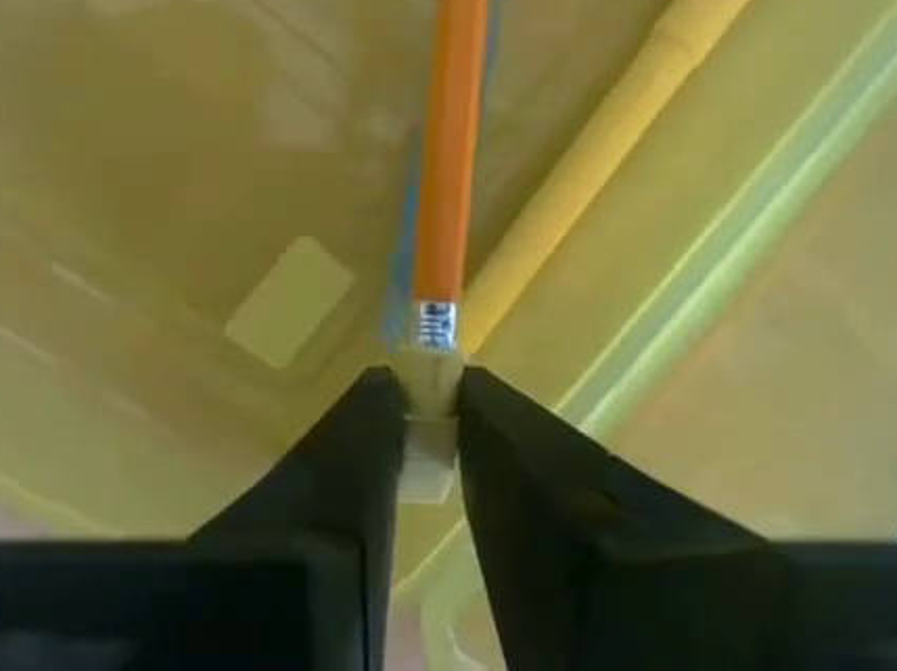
(1) Give me the in-plane correction for aiming the gripper at the yellow pencil @ (668, 74). Measure in cm.
Solution: right by 4.7 / up by 5.0
(2) Give me the in-plane correction for aiming the gripper at the orange pencil @ (448, 107). Measure in cm.
Solution: right by 0.4 / up by 4.6
(3) What's the camera's distance to the yellow pencil @ (668, 74)? Measure in cm. Number only.
Solution: 12.3
